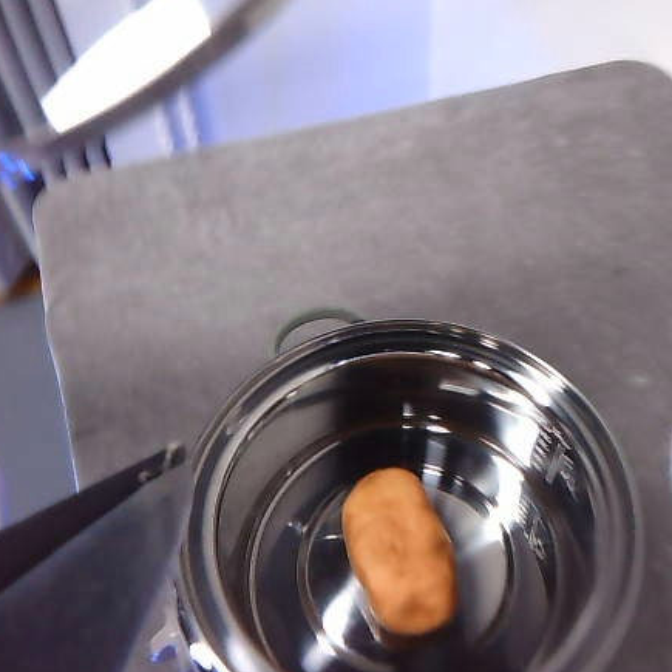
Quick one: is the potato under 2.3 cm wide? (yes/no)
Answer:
no
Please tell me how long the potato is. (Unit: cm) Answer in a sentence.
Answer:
I'd guess 9.2 cm.
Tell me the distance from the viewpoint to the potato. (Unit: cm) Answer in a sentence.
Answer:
I'd say 38.3 cm.
